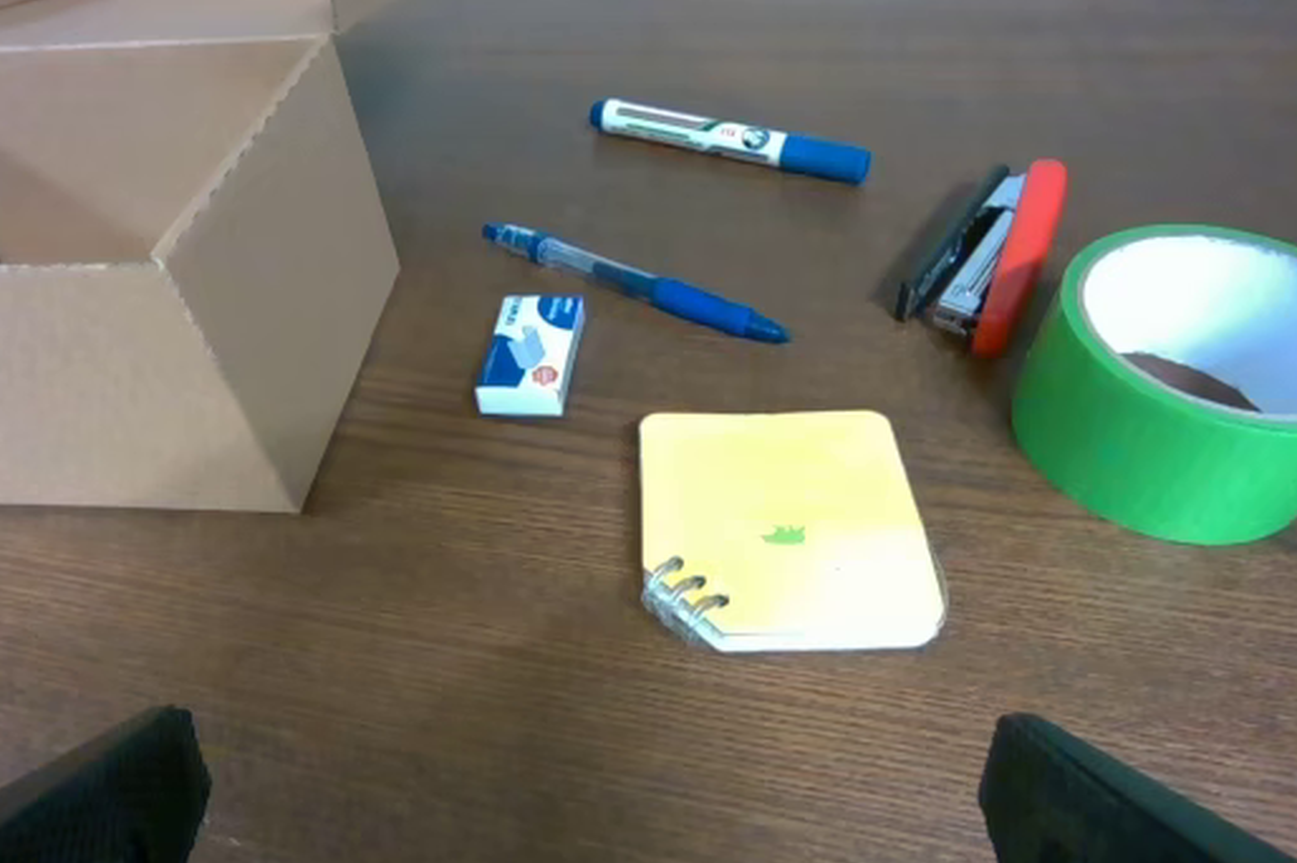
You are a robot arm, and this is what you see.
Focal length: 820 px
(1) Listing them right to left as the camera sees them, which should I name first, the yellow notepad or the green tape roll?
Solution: the green tape roll
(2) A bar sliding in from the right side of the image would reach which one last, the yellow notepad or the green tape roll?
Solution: the yellow notepad
